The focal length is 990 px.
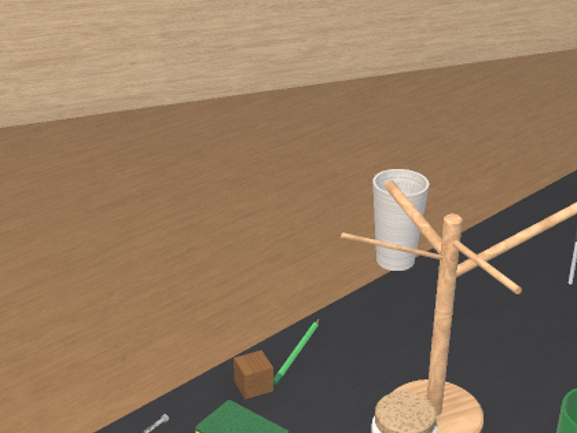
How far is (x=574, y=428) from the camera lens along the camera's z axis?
1032 mm

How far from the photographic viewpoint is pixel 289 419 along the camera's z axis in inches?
45.60

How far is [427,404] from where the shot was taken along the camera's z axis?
0.959 m

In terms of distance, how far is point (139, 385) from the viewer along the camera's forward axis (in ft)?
8.287

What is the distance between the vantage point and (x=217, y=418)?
1.118 metres

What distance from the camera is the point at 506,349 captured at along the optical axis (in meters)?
1.267

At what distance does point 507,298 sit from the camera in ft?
4.473
